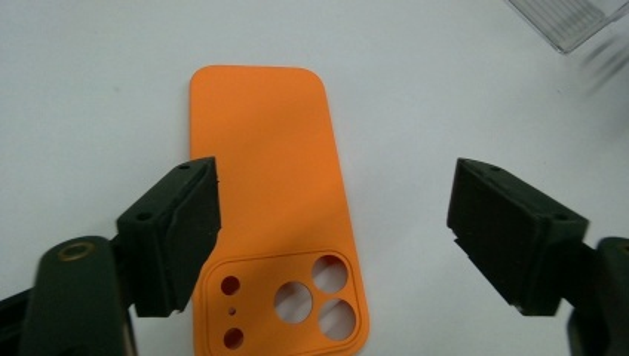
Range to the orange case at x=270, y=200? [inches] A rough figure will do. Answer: 6 in
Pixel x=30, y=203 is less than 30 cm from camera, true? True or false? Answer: True
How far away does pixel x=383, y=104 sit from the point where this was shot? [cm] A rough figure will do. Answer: 21 cm
